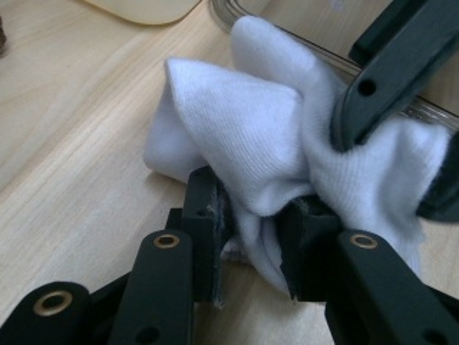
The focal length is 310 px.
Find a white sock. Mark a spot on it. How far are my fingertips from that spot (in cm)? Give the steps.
Where the fingertips would meet: pixel (244, 193), depth ≈ 11.4 cm
White sock: pixel (258, 135), depth ≈ 7.6 cm
Ahead = object depth − fingertip depth = 7.6 − 11.4 = -3.8 cm
Right of the fingertips ≈ 0.0 cm
Down from the fingertips ≈ -1.6 cm
Straight-line distance = √(ahead² + right² + down²) = √((-3.8)² + 0.0² + (-1.6)²) = 4.1 cm
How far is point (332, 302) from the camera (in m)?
0.070
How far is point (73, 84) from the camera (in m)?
0.133
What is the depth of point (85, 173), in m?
0.113
